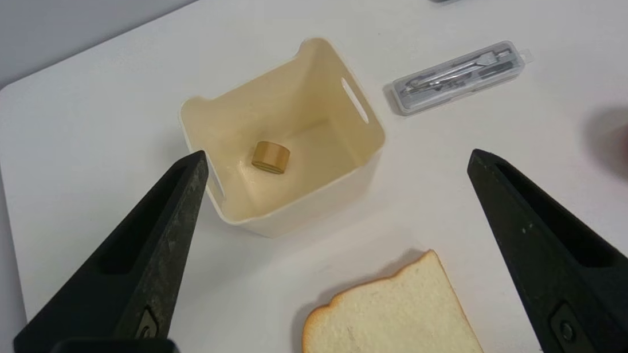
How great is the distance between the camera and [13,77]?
0.42 meters

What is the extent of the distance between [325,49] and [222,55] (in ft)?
0.61

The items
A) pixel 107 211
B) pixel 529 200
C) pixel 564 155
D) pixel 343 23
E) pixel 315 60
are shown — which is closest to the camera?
pixel 529 200

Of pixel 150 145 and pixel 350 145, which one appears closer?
pixel 350 145

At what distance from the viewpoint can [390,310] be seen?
0.974 feet

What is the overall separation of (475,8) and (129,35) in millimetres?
391

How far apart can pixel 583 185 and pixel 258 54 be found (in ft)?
1.12

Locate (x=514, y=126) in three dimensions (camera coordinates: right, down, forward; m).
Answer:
(0.191, -0.047, 0.351)

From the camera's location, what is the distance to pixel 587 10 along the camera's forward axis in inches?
14.92

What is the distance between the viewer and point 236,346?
0.32 m

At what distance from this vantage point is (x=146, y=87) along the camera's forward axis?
0.40 meters

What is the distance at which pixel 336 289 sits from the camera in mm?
326

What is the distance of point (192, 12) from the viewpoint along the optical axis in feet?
1.41

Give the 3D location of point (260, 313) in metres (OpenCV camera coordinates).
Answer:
(-0.047, 0.121, 0.326)

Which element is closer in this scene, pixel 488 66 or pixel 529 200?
pixel 529 200

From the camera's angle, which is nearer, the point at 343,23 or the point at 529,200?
the point at 529,200

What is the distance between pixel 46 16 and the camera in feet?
1.24

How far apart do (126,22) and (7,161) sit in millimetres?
202

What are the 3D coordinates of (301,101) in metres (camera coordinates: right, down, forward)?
(-0.011, -0.066, 0.323)

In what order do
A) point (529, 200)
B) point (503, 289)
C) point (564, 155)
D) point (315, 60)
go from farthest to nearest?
point (564, 155)
point (503, 289)
point (315, 60)
point (529, 200)

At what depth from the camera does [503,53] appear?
14.16 inches

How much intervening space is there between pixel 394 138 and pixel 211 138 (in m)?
0.17
